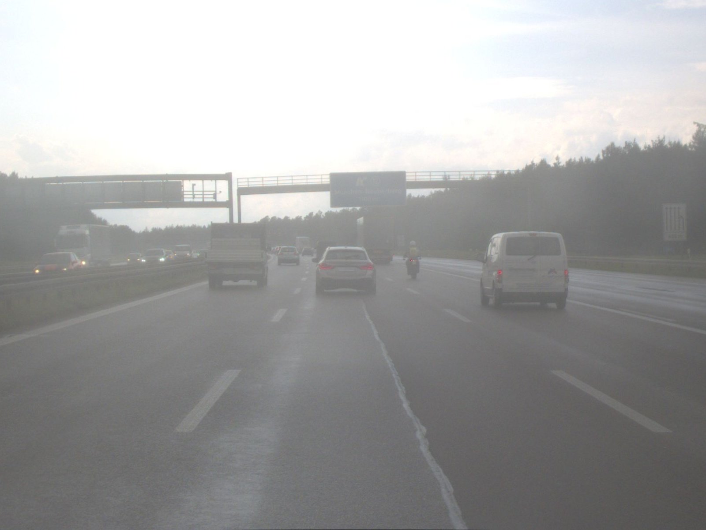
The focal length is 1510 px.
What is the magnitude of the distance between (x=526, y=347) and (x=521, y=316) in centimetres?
70

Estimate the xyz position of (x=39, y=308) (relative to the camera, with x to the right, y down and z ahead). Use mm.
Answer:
(-6403, 887, 30822)

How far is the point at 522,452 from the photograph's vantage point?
11.2 metres

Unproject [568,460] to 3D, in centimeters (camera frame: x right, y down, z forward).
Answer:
(154, 138, 1075)

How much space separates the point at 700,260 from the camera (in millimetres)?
72805

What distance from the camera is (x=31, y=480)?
971 centimetres

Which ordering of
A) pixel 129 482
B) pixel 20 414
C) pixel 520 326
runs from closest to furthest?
pixel 129 482 → pixel 20 414 → pixel 520 326

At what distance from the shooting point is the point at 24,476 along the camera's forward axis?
1021cm

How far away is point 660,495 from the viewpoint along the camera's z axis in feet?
30.9

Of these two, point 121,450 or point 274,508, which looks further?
point 121,450

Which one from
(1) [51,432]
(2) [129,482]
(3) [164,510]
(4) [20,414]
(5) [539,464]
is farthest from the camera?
(4) [20,414]

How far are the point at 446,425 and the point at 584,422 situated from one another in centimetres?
130

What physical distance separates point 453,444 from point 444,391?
3.88 m

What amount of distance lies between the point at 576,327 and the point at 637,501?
25.2 meters

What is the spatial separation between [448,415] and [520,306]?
20497 mm

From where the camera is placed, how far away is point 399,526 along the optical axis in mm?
8268

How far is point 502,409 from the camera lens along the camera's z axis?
46.6 ft

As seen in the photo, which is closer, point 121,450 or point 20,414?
point 121,450

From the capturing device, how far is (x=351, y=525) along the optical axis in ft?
27.3

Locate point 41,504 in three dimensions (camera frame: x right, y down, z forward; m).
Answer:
(-1.83, 1.40, 8.89)

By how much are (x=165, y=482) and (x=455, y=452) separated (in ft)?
8.06

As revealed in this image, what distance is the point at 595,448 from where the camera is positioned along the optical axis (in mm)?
11164

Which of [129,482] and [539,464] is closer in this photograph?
[129,482]
